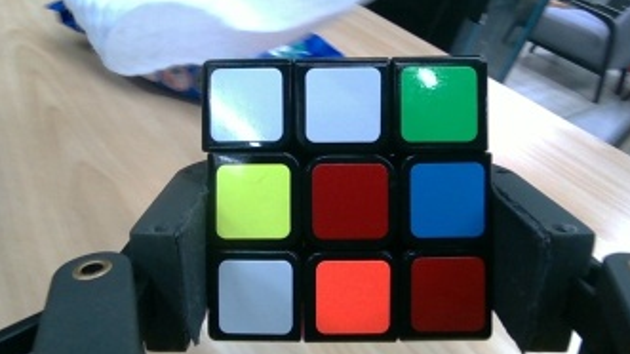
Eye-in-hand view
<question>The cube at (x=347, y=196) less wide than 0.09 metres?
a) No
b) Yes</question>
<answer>b</answer>
